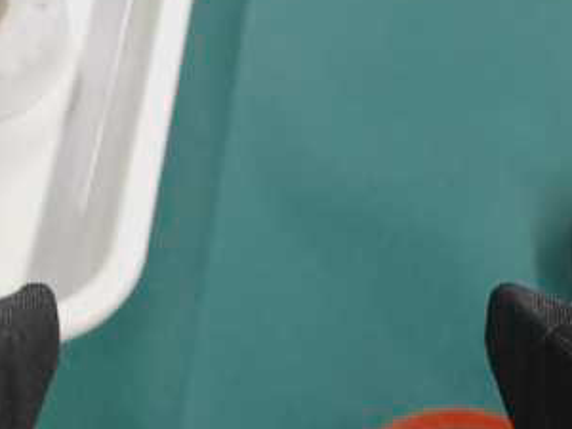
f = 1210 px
The real-world distance between point column 469, row 296 and point column 50, row 347 is approximately 0.229 m.
The distance from the camera to point column 544, row 103 is 0.418 m.
When point column 212, row 407 and point column 50, row 347 are compared by camera distance, the farther is point column 212, row 407.
Measured in 3D, the distance from point column 544, row 103 to point column 185, row 277 is 0.139 m.
The estimated distance from point column 212, row 407 to point column 494, row 121 is 0.142 m.
